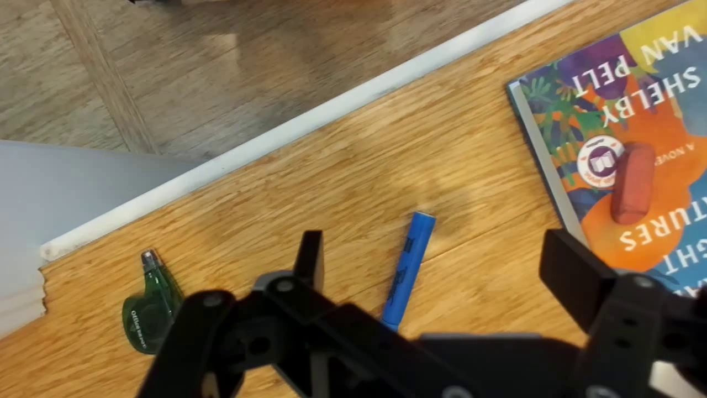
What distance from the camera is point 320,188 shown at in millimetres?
334

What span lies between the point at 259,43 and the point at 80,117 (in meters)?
0.54

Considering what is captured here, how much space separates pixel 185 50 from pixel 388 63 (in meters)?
0.55

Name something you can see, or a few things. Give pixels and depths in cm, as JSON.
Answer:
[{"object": "reddish block", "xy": [633, 184], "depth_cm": 28.7}]

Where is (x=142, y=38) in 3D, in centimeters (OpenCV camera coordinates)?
(-57.6, -44.0, 109.5)

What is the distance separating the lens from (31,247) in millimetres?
346

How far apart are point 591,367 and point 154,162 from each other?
2.175 feet

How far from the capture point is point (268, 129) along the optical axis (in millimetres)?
1112

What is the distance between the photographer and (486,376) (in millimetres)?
84

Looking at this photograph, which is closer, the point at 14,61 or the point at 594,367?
the point at 594,367

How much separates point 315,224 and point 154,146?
0.97 metres

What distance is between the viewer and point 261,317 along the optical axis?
0.365 feet

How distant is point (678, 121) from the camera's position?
296mm

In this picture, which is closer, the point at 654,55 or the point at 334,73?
the point at 654,55

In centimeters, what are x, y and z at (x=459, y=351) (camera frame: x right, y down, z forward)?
(2.3, 3.4, 9.1)

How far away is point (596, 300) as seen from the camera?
0.13m

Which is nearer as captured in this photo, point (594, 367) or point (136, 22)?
point (594, 367)

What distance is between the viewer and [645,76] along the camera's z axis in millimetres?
295
